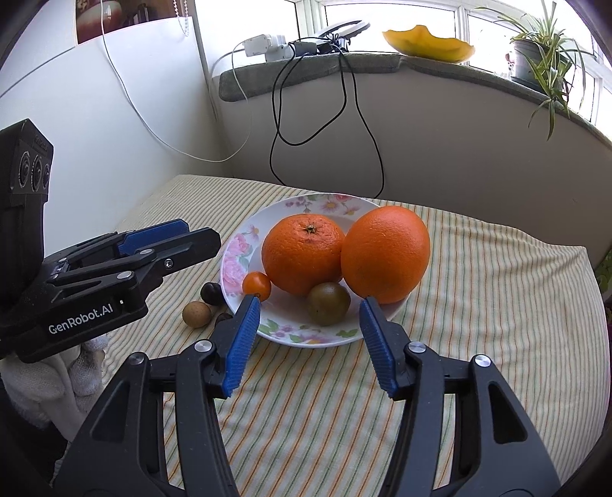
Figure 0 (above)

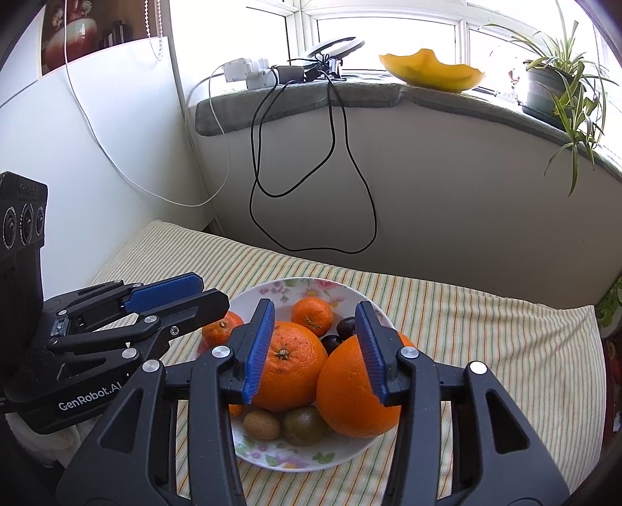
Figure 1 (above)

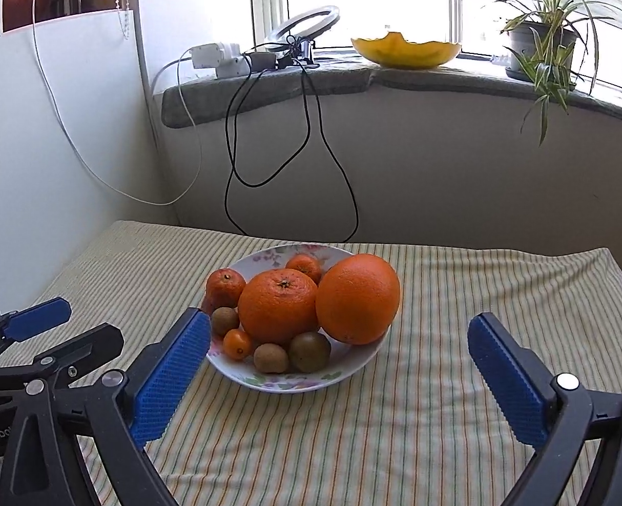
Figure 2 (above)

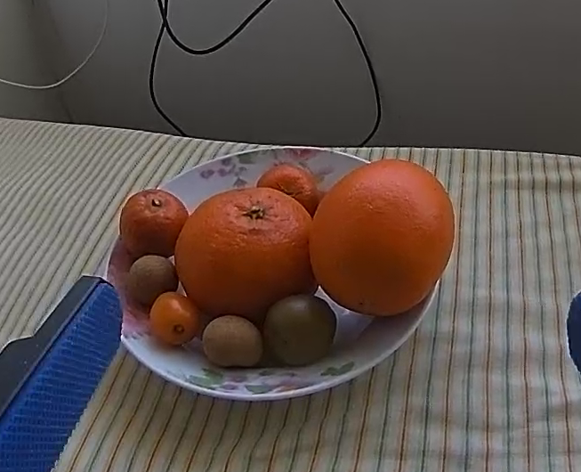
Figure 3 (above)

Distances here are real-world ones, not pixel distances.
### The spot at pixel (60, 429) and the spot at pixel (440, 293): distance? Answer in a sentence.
In the real scene, the spot at pixel (60, 429) and the spot at pixel (440, 293) are separated by 230 millimetres, point to point.

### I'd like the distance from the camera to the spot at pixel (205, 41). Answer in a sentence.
Seen from the camera, the spot at pixel (205, 41) lies at a depth of 556 millimetres.

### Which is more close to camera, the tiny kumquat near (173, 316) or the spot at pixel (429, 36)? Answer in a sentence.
From the camera's viewpoint, the closer of the tiny kumquat near (173, 316) and the spot at pixel (429, 36) is the tiny kumquat near (173, 316).

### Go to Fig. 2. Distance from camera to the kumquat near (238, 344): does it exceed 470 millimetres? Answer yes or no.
No.

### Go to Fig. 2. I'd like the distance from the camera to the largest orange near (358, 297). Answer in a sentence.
The largest orange near (358, 297) is at a depth of 214 millimetres.

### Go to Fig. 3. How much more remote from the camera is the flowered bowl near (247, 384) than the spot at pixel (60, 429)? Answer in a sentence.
Relative to the camera, the flowered bowl near (247, 384) is deeper than the spot at pixel (60, 429) by 143 millimetres.

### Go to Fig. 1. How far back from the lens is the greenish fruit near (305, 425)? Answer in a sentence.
Along the camera's viewing axis, the greenish fruit near (305, 425) is 123 millimetres out.

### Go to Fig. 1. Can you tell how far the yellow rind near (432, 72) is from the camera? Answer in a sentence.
Measured from the camera, the yellow rind near (432, 72) is 237 millimetres away.

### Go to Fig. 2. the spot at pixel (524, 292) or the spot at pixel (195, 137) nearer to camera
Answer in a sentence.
Of the spot at pixel (195, 137) and the spot at pixel (524, 292), the one nearer the lens is the spot at pixel (524, 292).

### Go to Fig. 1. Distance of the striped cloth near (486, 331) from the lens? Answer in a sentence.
The distance from the camera to the striped cloth near (486, 331) is 188 millimetres.

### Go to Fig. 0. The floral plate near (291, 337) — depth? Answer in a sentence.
The floral plate near (291, 337) lies at roughly 154 millimetres from the camera.

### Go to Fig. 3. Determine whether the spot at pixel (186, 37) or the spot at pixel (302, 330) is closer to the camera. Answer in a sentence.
Of the two, the spot at pixel (186, 37) and the spot at pixel (302, 330), the one nearest the camera is the spot at pixel (302, 330).

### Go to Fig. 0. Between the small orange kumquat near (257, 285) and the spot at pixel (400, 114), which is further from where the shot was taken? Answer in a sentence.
Of the spot at pixel (400, 114) and the small orange kumquat near (257, 285), the more remote from the camera is the spot at pixel (400, 114).

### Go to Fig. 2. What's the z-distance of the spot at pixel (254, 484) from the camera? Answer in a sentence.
The spot at pixel (254, 484) is at a depth of 176 millimetres.

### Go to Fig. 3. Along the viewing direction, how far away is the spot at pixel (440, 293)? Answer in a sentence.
The spot at pixel (440, 293) appears at a camera distance of 286 millimetres.

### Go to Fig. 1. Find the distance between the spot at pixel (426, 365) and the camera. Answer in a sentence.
The estimated depth of the spot at pixel (426, 365) from the camera is 65 millimetres.

